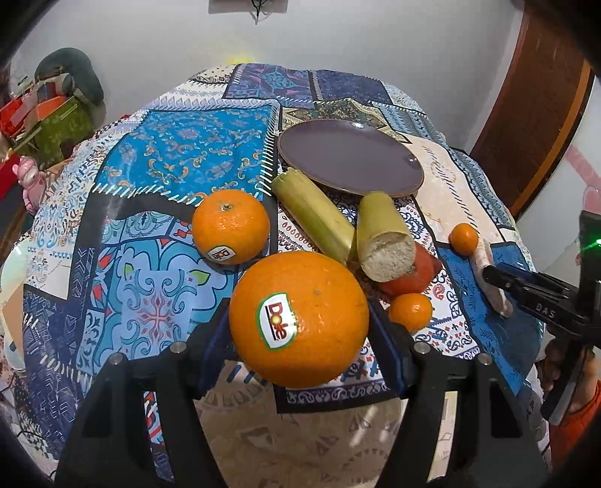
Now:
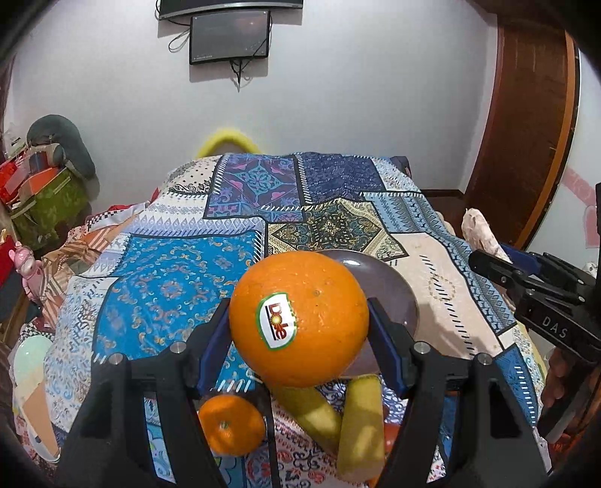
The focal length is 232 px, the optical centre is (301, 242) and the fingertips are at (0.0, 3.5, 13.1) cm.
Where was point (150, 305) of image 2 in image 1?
[166, 140]
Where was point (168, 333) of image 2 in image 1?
[179, 160]
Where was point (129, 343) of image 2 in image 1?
[136, 169]
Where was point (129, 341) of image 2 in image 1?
[136, 168]
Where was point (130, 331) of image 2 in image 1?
[140, 159]
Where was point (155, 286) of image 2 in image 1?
[173, 130]
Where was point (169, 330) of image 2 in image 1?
[181, 158]
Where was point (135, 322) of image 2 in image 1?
[147, 151]
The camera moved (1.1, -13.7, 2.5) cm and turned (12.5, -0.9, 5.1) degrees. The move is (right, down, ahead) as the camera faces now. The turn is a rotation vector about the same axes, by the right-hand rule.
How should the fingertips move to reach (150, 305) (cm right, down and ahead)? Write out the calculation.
In image 1: (166, 140)
Lens distortion: too large to triangulate
Depth ≈ 23.4 cm
Right of the camera ≈ -18.6 cm
Down from the camera ≈ 7.8 cm
Offset = (right, down, depth) − fingertips = (-18.6, 7.8, 23.4) − (0.0, 3.5, 13.1) = (-18.6, 4.3, 10.3) cm
Would closing now pinch that exact spot? no
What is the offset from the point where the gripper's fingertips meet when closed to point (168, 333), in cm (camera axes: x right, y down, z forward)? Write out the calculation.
In image 1: (179, 160)
Lens distortion: too large to triangulate
Depth ≈ 22.3 cm
Right of the camera ≈ -15.6 cm
Down from the camera ≈ 10.7 cm
Offset = (right, down, depth) − fingertips = (-15.6, 10.7, 22.3) − (0.0, 3.5, 13.1) = (-15.6, 7.2, 9.2) cm
Would closing now pinch that exact spot? no
